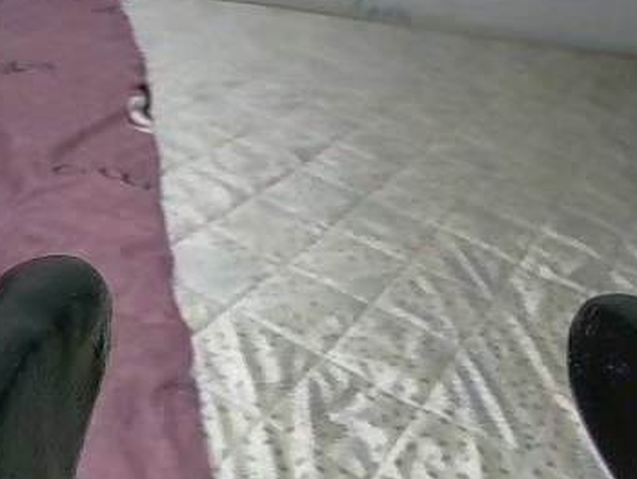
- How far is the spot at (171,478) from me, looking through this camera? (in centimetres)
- 44 centimetres.
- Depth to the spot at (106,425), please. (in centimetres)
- 47 centimetres.
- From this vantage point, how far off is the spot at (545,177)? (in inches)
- 40 inches.
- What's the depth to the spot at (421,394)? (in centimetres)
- 61 centimetres.
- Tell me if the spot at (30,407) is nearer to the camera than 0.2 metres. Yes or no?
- Yes.
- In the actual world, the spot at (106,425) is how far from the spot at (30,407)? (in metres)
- 0.43 metres.
